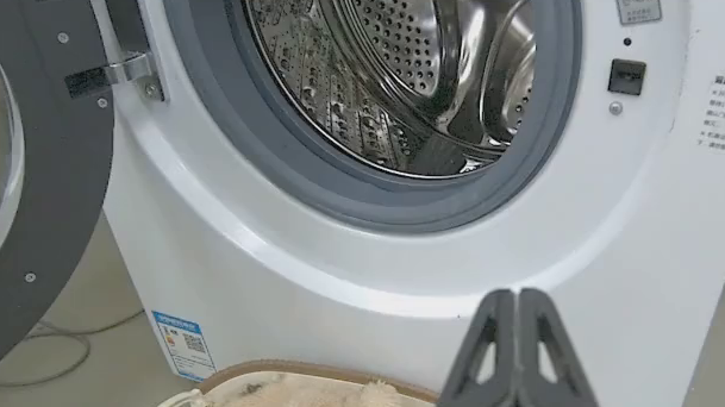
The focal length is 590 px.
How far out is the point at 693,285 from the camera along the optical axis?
386 mm

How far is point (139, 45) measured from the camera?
1.828ft

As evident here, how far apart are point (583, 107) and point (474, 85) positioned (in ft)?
1.465

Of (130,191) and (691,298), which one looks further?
(130,191)

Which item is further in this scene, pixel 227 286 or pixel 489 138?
pixel 489 138

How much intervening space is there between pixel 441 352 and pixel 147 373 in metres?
0.496

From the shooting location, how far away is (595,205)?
41.8 cm

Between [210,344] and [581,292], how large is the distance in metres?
0.460

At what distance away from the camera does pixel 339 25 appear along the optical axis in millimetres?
840

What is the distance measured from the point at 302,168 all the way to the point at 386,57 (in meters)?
0.346

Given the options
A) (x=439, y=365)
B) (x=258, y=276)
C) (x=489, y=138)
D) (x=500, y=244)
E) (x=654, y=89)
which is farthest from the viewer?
(x=489, y=138)

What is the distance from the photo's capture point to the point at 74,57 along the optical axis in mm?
522

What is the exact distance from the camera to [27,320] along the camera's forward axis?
1.754 feet

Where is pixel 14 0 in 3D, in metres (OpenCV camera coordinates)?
(-0.235, -0.138, 0.478)

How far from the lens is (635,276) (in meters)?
0.407

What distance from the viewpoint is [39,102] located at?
50.7 centimetres

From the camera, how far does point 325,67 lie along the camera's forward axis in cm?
83.3

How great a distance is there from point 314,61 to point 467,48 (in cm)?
20.2

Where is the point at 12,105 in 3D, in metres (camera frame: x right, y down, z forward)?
(-0.247, -0.068, 0.493)

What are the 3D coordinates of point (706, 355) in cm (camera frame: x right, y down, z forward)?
(49.1, 21.6, 74.0)

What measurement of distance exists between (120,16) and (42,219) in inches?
6.89

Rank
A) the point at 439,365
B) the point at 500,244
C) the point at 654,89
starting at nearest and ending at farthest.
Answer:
1. the point at 654,89
2. the point at 500,244
3. the point at 439,365

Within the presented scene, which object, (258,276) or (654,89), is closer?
(654,89)
